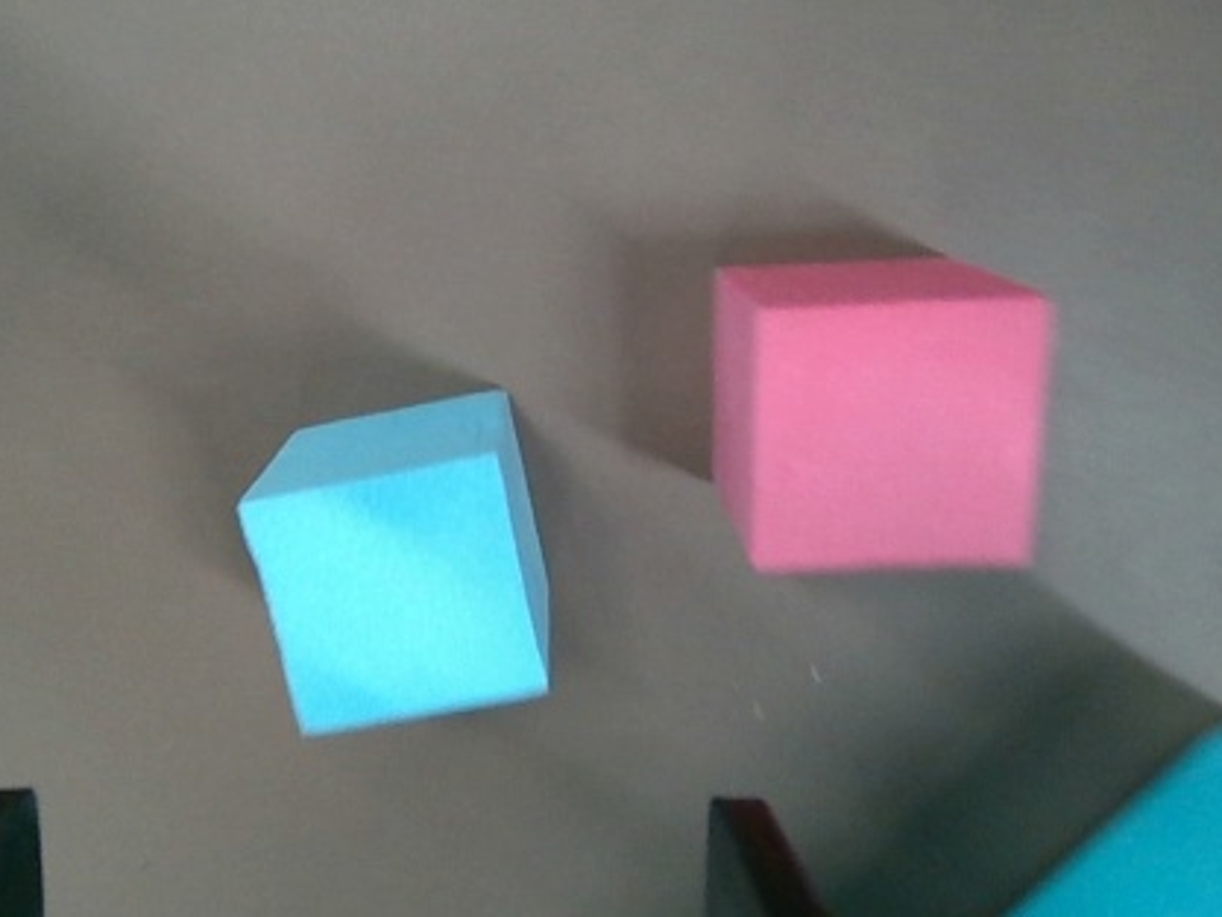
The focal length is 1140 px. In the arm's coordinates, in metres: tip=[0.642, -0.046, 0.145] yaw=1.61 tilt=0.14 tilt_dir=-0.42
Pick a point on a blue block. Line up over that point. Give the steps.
Blue block: pixel (400, 558)
Spot straight below the gripper: (430, 581)
Offset right in the picture ≈ -0.007 m
Offset up in the picture ≈ 0.005 m
Picture right, in the arm's axes = (cos(yaw), sin(yaw)) = (cos(1.61), sin(1.61)) = (-0.039, 0.999)
Picture up, in the arm's axes = (-sin(yaw), cos(yaw)) = (-0.999, -0.039)
Move = offset right × picture right + offset up × picture up = -0.007 × (-0.039, 0.999) + 0.005 × (-0.999, -0.039) = (-0.005, -0.007) m
New position = tip + move = (0.642, -0.046) + (-0.005, -0.007) = (0.637, -0.053) m
Length of the move = √((-0.005)² + (-0.007)²) = 0.009 m
Already lined up (within 0.02 m)? 0.009 < 0.02, so yes
